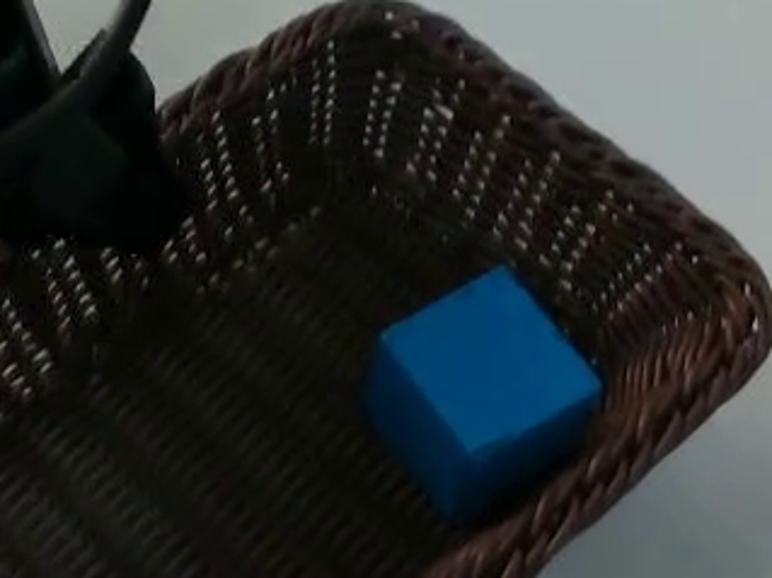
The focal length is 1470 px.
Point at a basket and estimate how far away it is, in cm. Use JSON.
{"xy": [42, 431], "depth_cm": 49.5}
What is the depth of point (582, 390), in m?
0.445
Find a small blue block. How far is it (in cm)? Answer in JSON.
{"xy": [477, 395], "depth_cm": 44.3}
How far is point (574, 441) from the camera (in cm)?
46.4
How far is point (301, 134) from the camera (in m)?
0.535
